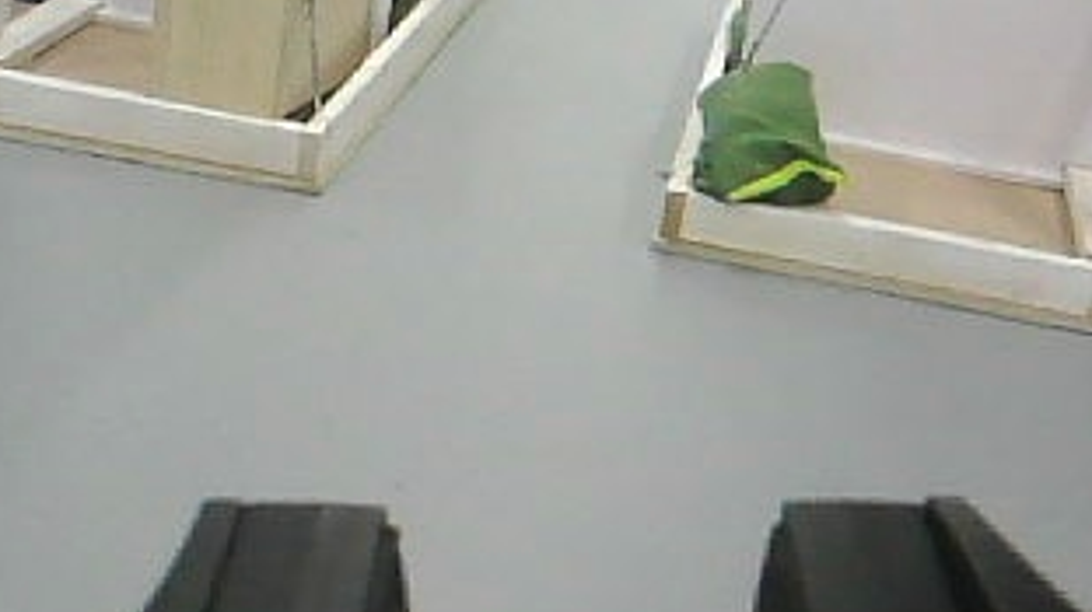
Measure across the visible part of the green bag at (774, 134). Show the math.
Physical size ≈ 17.5 cm
Edges: (705, 134), (820, 134)
Size in the image = 820 - 705 = 115 px
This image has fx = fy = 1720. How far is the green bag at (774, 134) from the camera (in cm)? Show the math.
Depth = focal length * physical size / size in the image = 1720 * 17.5 / 115 = 261.7 cm
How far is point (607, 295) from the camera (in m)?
2.401
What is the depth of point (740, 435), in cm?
208.6
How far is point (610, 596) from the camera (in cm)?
175.0
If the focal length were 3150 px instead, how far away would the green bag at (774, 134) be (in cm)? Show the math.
Depth = focal length * physical size / size in the image = 3150 * 17.5 / 115 = 479.3 cm
